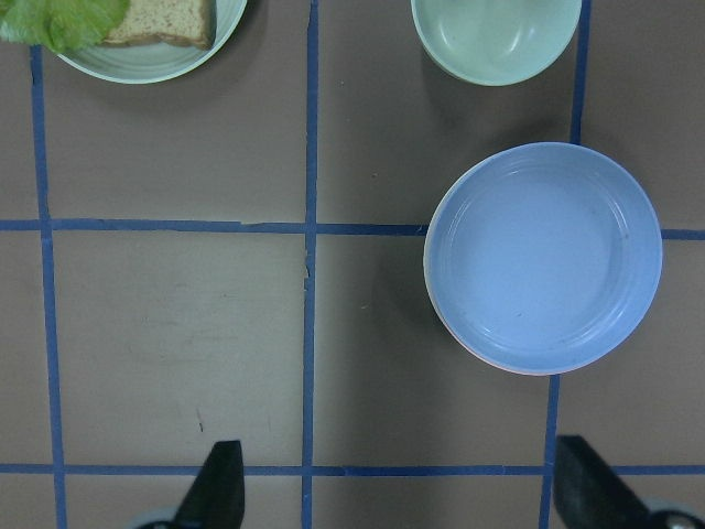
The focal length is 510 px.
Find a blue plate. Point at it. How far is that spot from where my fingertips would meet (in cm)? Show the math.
Where the fingertips would meet: at (395, 449), depth ≈ 16.0 cm
Blue plate: at (544, 248), depth ≈ 47.7 cm
Forward = object depth − fingertip depth = 47.7 − 16.0 = 31.7 cm
Right of the fingertips ≈ 16.4 cm
Down from the fingertips ≈ -7.4 cm
Straight-line distance = √(forward² + right² + down²) = √(31.7² + 16.4² + (-7.4)²) = 36.5 cm
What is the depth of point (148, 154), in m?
0.460
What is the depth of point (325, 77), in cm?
45.7
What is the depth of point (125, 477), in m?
0.498
